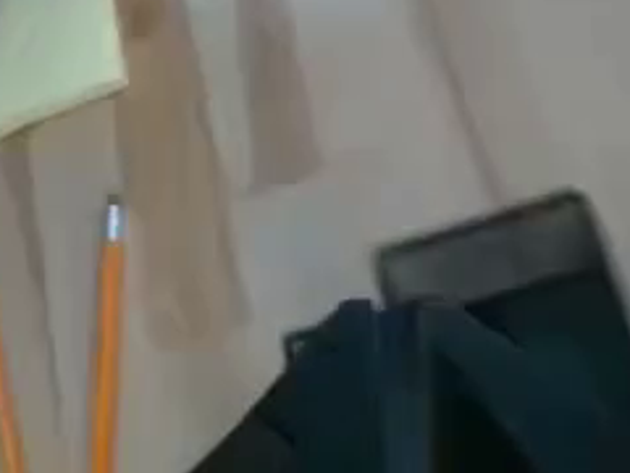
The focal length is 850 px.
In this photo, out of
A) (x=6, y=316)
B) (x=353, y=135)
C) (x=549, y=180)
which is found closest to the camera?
(x=549, y=180)

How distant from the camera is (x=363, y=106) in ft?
1.095

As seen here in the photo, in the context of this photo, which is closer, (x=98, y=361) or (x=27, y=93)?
(x=98, y=361)

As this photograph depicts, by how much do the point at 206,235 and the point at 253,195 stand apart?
2.5cm

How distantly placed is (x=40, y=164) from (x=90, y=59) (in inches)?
2.06

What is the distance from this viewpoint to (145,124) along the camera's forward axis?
0.368m

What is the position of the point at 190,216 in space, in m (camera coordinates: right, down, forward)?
(-0.050, -0.008, 0.349)

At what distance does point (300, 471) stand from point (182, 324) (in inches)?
10.96

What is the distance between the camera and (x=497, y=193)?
0.307 metres

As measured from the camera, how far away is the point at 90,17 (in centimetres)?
39.2

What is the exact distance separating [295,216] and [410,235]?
47mm

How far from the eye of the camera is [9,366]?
0.361m

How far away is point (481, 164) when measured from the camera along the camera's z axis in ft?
1.022

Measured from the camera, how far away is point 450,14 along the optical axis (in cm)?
33.0

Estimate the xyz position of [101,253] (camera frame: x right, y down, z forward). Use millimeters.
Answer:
(-89, 7, 359)

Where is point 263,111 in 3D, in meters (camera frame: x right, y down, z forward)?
(-0.021, -0.051, 0.349)

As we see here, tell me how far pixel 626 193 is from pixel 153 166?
7.44 inches

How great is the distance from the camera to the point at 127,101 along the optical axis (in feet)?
1.229

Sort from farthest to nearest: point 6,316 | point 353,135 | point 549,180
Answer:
point 6,316 → point 353,135 → point 549,180

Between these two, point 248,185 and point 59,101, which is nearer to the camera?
point 248,185

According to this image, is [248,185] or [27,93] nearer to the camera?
[248,185]

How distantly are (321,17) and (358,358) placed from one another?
28.4cm

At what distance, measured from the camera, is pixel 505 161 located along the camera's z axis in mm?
309
